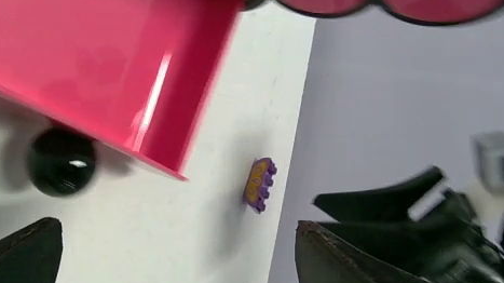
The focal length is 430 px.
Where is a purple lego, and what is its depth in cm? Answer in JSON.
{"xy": [262, 171], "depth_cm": 49.5}
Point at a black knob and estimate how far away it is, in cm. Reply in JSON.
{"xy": [62, 158], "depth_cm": 17.0}
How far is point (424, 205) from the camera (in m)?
0.415
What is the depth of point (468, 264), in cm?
34.7
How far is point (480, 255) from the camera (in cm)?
35.0
